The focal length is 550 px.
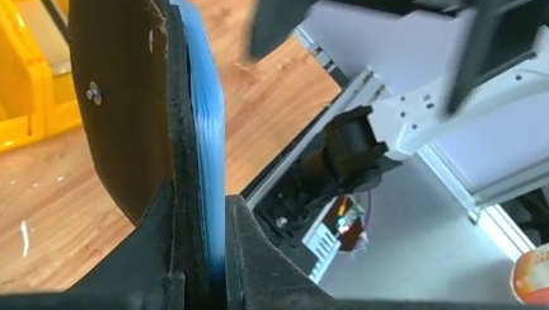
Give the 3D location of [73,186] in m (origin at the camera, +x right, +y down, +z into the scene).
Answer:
(-0.203, 0.032, 0.534)

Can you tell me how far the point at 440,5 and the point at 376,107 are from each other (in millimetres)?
407

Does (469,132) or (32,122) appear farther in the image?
(469,132)

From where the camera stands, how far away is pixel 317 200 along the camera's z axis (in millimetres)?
710

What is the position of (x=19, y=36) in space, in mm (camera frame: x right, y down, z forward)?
(-235, -109, 477)

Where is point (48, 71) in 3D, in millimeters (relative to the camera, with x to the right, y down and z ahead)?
(-207, -76, 480)

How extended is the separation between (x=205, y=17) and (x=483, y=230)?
58.2cm

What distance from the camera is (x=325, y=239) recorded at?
724 millimetres

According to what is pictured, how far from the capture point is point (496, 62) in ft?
0.606

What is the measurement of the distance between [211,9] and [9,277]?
1.556ft

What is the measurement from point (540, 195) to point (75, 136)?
8.338 ft

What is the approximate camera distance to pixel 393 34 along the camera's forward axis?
91.7 centimetres

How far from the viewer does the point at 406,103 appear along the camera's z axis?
2.019 ft

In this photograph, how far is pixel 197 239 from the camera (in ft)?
0.326

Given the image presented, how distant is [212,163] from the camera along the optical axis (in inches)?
4.10

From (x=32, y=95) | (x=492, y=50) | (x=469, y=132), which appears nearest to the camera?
(x=492, y=50)

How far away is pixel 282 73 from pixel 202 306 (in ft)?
2.441

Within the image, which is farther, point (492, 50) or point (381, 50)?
point (381, 50)

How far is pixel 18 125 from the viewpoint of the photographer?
479 millimetres

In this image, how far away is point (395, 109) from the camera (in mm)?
621

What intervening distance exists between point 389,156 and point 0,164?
1.325 feet

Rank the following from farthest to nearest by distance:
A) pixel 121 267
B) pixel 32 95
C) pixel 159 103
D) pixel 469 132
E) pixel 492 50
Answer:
pixel 469 132
pixel 32 95
pixel 492 50
pixel 159 103
pixel 121 267

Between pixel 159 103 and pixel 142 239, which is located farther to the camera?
pixel 159 103
